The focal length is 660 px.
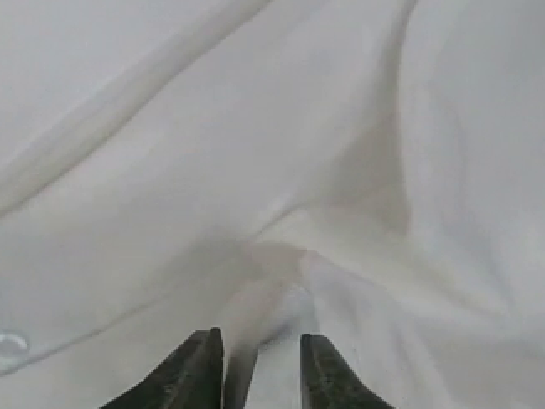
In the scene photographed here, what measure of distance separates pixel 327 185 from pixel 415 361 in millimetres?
75

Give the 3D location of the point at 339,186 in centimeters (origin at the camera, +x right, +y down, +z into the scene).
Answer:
(2.1, -0.5, 20.5)

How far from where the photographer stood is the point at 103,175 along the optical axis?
18.2cm

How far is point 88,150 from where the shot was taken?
0.18 m

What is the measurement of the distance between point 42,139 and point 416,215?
4.60 inches

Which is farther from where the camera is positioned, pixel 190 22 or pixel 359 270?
pixel 359 270

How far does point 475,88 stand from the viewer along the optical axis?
0.21 meters

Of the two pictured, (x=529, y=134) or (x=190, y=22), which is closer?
(x=190, y=22)

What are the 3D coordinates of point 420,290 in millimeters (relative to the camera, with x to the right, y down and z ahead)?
(51, 30, 225)

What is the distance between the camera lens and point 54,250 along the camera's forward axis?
18.4 cm

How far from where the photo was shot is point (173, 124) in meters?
0.18

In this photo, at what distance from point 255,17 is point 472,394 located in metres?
0.16

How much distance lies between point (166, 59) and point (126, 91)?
0.044 feet

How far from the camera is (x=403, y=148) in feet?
0.68

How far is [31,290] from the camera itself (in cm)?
18.6

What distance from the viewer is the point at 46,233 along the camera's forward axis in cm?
18.2

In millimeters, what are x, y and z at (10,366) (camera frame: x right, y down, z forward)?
(-78, 48, 192)

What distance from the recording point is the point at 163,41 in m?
0.17

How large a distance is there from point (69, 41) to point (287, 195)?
74mm

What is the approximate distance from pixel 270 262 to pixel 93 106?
0.07 meters
